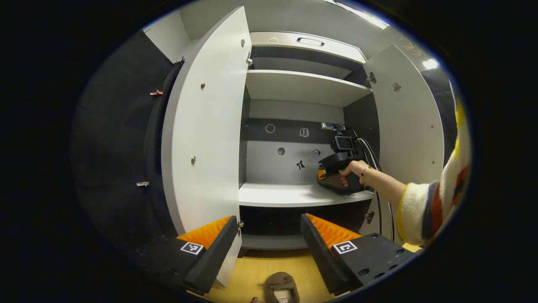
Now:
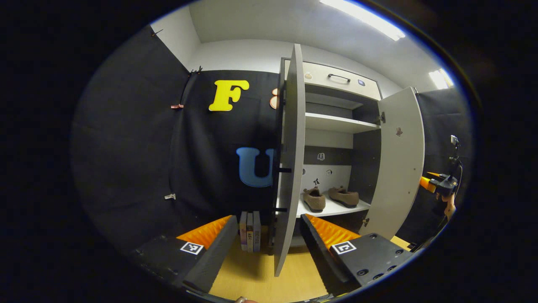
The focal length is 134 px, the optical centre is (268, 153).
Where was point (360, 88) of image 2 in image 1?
[338, 50]
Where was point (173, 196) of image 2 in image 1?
[145, 184]
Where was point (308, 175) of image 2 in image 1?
[289, 156]
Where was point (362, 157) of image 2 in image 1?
[357, 130]
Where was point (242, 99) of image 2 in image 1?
hidden
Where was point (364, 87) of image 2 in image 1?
[343, 50]
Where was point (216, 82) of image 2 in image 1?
hidden
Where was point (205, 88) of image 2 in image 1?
hidden
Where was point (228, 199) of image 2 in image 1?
hidden
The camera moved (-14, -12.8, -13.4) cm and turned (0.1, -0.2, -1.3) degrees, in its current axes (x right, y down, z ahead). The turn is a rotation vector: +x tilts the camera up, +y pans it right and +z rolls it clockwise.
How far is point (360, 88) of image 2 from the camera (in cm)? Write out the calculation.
Same point in image 1: (338, 50)
Lens distortion: too large to triangulate
Depth ≈ 47.8 cm
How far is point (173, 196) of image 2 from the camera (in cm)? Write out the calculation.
Same point in image 1: (145, 184)
Lens distortion: too large to triangulate
Depth ≈ 71.7 cm
